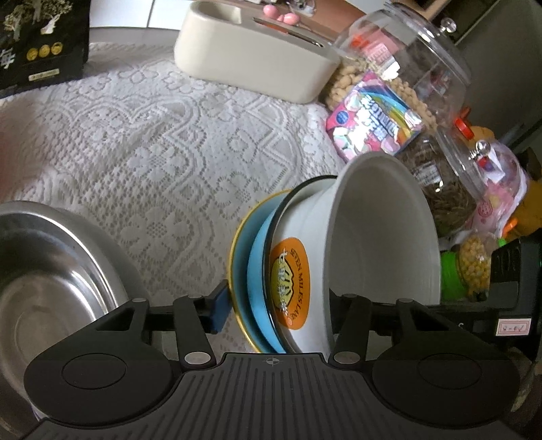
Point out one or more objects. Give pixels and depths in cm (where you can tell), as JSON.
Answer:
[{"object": "steel bowl", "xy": [44, 277]}, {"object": "pink marshmallow bag", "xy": [373, 118], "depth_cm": 32.9}, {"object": "cream box", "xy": [250, 60], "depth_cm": 29.5}, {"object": "white bowl", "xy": [379, 243], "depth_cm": 18.2}, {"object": "lace tablecloth", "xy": [152, 135]}, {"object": "yellow-rimmed plate", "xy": [235, 257]}]

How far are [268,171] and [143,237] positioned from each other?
0.158m

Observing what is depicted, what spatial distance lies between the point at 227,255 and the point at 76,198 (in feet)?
0.501

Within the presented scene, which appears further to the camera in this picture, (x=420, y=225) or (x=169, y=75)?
(x=169, y=75)

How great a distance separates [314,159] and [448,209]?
0.198 m

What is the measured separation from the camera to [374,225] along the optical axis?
0.180m

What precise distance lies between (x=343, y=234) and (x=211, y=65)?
288 mm

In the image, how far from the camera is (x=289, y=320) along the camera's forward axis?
100mm

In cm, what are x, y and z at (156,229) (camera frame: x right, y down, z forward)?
(-9.9, 0.5, 20.3)

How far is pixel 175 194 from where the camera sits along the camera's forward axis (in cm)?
22.6

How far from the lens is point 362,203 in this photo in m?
0.174

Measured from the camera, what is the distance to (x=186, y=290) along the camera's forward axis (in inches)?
7.59

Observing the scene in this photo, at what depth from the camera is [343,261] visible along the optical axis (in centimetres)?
18.2

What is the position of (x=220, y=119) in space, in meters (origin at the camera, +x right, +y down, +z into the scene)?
(-0.065, -0.132, 0.296)

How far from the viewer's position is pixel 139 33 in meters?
0.955

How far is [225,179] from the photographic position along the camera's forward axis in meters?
0.258

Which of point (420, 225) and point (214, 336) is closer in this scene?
point (420, 225)

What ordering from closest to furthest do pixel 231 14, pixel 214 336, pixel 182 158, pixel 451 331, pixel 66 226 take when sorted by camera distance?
pixel 451 331
pixel 66 226
pixel 214 336
pixel 182 158
pixel 231 14
